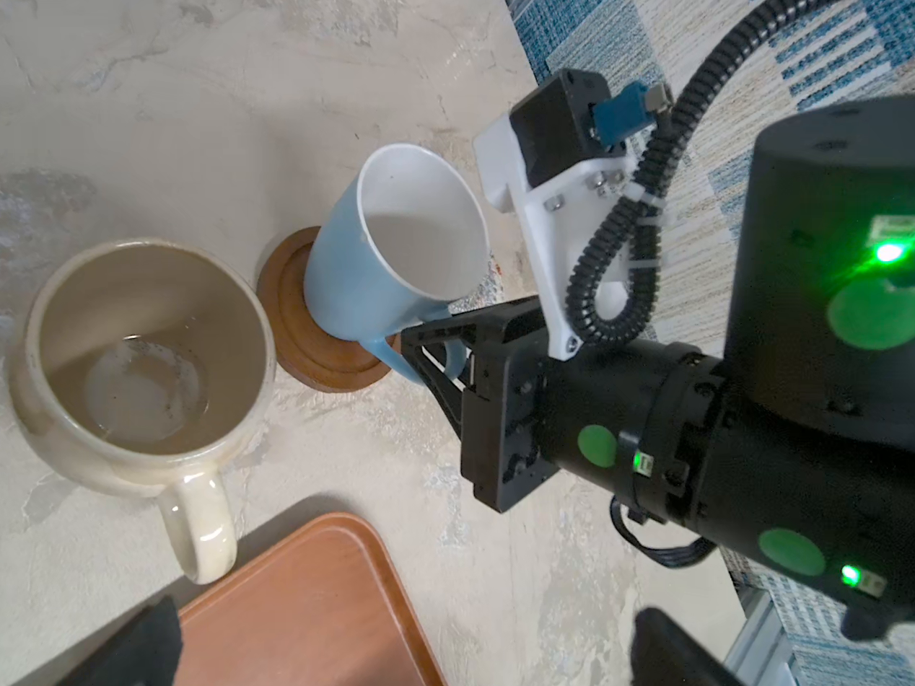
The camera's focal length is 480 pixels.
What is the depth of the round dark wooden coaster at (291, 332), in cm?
29.8
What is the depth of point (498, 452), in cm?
18.0
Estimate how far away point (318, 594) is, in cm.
28.4
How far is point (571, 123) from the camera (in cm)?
16.5
